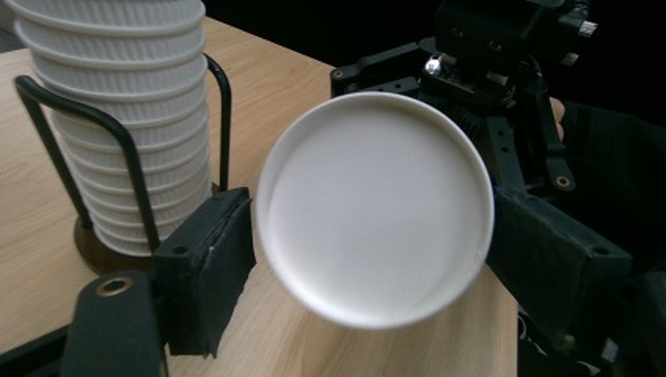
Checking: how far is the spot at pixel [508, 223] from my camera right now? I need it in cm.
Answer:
8.4
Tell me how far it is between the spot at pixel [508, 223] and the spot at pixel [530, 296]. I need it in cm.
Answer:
1.7
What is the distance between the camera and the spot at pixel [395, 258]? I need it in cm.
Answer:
7.9
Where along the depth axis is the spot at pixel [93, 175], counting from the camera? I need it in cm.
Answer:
18.4
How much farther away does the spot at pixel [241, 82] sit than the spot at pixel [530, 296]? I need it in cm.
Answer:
38.0
